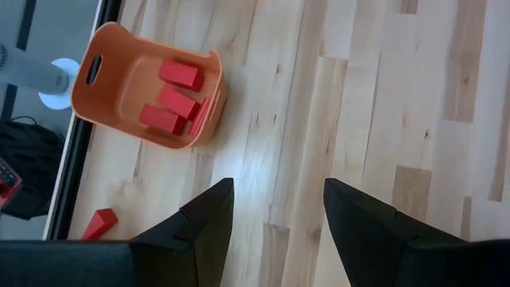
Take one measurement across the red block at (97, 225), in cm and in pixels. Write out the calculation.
True size ≈ 3.3 cm
Endpoints: (91, 218), (105, 233)
Size in the image = √((105 - 91)² + (233 - 218)²) = 21 px
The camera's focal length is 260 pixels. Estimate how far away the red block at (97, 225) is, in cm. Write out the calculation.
Depth = focal length · true size / size in the image = 260 · 3.3 / 21 = 40.9 cm
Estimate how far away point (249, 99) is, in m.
0.404
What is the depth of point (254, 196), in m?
0.386
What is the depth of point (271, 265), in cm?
37.2
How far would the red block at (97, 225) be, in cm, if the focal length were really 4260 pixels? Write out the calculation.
Depth = focal length · true size / size in the image = 4260 · 3.3 / 21 = 669.4 cm
